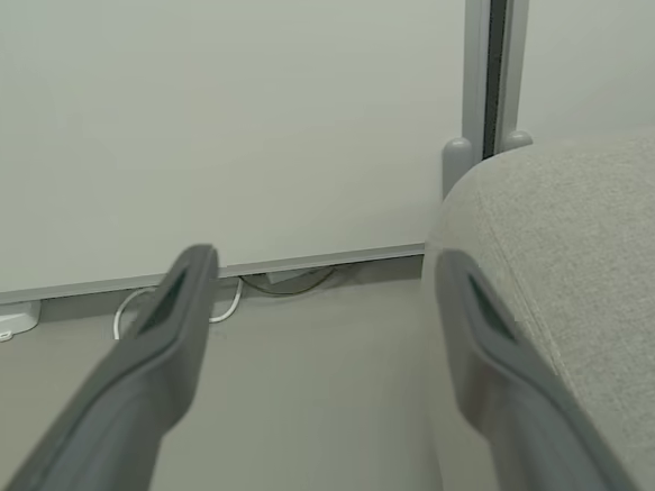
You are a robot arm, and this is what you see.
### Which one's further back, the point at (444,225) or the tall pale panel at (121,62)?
The tall pale panel at (121,62)

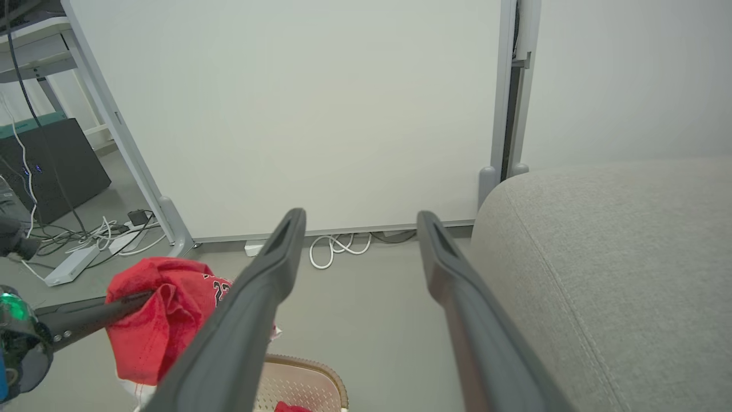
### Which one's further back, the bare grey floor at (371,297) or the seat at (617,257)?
The bare grey floor

